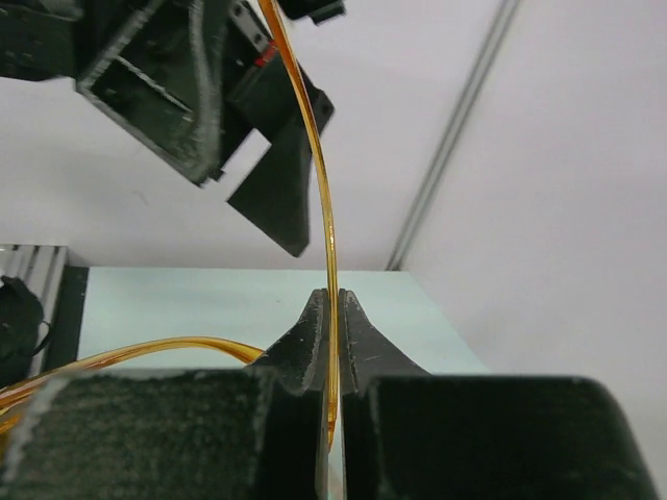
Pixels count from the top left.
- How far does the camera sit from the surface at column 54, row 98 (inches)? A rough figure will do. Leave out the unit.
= 24
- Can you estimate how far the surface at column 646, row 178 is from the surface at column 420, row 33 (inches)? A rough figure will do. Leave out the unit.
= 18
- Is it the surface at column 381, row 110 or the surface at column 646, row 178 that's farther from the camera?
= surface at column 381, row 110
